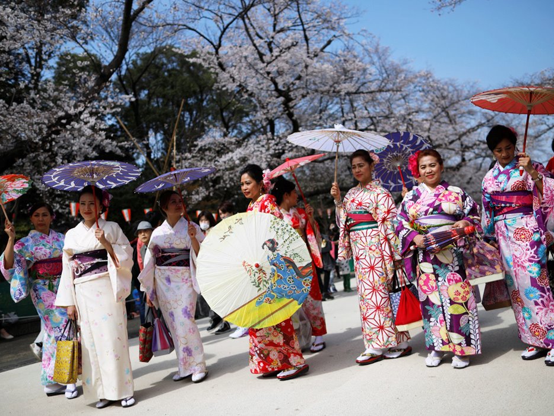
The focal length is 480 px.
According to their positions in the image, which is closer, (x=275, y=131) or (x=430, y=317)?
(x=430, y=317)

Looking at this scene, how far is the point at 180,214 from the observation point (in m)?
4.84

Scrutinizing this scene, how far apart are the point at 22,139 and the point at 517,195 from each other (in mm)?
10175

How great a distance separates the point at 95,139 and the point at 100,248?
902 cm

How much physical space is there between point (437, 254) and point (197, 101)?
64.0 ft

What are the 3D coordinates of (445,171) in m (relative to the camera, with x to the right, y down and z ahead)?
(6.98, -1.51, 19.87)

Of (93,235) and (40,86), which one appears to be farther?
(40,86)

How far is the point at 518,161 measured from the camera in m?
3.98

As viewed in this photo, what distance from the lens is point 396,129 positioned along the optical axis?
16971mm

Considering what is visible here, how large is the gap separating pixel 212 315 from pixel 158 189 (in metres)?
3.28

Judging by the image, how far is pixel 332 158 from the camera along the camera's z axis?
18.3 m

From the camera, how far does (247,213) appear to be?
4.12 meters

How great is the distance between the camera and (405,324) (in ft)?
13.9

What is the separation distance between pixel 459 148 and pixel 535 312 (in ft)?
55.3

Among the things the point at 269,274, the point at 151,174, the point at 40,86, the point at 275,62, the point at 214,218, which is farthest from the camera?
the point at 151,174

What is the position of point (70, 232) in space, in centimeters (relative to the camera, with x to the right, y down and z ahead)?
(-189, 23, 440)

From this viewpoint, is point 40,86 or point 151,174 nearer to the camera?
point 40,86

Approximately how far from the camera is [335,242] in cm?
1196

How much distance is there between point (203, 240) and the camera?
428 centimetres

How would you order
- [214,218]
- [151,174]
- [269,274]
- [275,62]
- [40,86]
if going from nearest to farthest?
[269,274]
[214,218]
[40,86]
[275,62]
[151,174]

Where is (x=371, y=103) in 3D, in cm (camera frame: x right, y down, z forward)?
(353, -389, 1796)

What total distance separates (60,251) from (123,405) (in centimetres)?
176

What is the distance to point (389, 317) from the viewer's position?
14.4 ft
